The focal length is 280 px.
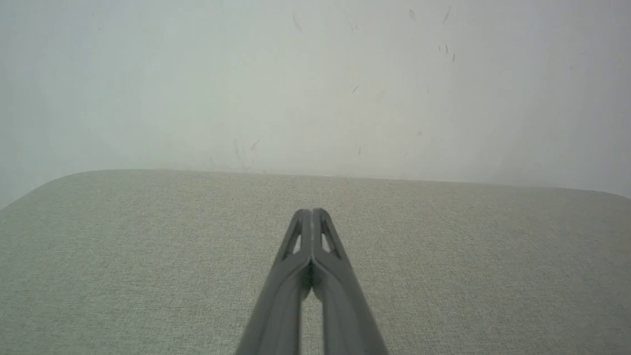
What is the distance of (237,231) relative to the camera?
12.11 inches

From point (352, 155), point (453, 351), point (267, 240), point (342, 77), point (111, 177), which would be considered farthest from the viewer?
point (352, 155)

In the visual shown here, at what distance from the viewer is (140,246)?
0.935 feet

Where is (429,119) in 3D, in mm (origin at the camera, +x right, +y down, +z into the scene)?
(235, -119, 567)

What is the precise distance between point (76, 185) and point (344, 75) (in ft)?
1.55

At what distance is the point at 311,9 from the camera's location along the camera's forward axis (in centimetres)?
46.0

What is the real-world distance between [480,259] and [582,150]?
0.58 meters

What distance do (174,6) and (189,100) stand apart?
15.8 cm

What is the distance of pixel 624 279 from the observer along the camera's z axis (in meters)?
0.25

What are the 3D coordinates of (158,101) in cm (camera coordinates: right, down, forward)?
(-30.2, -14.7, 53.6)

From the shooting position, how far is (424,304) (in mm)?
226

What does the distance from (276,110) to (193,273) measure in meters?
0.37

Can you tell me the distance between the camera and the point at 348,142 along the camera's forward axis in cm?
58.9

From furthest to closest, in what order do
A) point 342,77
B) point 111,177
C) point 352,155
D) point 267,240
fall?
point 352,155 > point 342,77 > point 111,177 > point 267,240

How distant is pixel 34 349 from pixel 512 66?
747mm

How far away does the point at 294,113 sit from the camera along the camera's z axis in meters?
0.55

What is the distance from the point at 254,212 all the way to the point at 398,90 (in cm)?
37.0

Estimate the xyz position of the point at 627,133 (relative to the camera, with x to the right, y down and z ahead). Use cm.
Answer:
(71.7, -10.1, 59.0)

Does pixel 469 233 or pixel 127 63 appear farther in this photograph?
pixel 127 63

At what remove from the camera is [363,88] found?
1.739 ft

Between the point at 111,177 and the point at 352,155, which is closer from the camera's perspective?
the point at 111,177

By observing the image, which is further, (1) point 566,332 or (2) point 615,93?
(2) point 615,93

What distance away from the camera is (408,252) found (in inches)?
11.06
